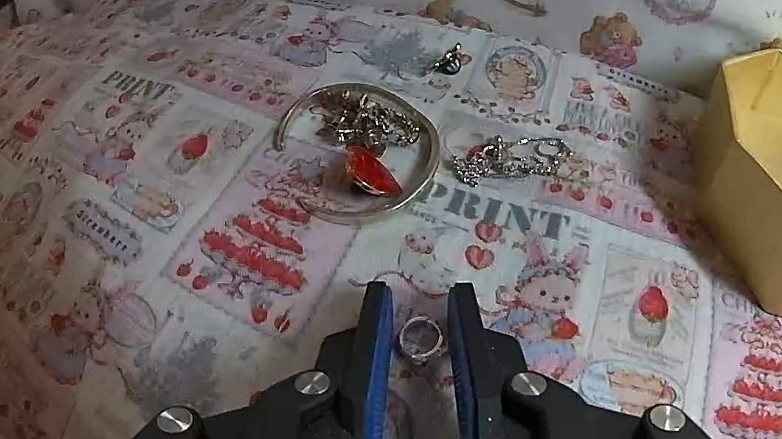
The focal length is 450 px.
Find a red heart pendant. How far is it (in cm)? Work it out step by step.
Position in the image: (372, 171)
Edges: (346, 150), (388, 196)
Span in the image = √((388 - 346)² + (196 - 150)²) = 62 px
Real span ≈ 2.2 cm
Distance = focal length · real span / span in the image = 450 · 2.2 / 62 = 16.0 cm
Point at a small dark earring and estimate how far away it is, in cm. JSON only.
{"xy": [447, 62], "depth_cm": 20.1}
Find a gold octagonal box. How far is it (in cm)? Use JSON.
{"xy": [781, 230], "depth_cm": 11.1}
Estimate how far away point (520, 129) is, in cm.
18.0
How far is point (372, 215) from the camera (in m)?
0.15
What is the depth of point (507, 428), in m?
0.07
